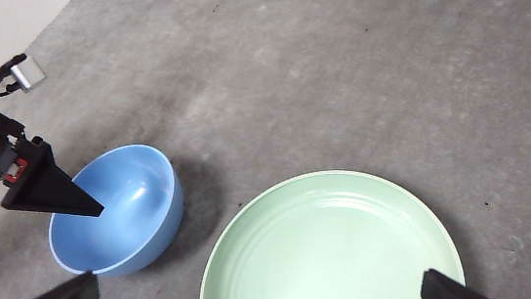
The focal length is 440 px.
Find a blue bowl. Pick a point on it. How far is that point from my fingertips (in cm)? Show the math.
Where the fingertips would meet: pixel (263, 284), depth ≈ 12.3 cm
Blue bowl: pixel (131, 180), depth ≈ 46.9 cm
Forward = object depth − fingertip depth = 46.9 − 12.3 = 34.6 cm
Right of the fingertips ≈ -13.8 cm
Down from the fingertips ≈ -2.8 cm
Straight-line distance = √(forward² + right² + down²) = √(34.6² + (-13.8)² + (-2.8)²) = 37.4 cm
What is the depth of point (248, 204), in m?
0.385
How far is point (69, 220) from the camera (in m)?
0.436
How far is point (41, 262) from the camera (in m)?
0.480
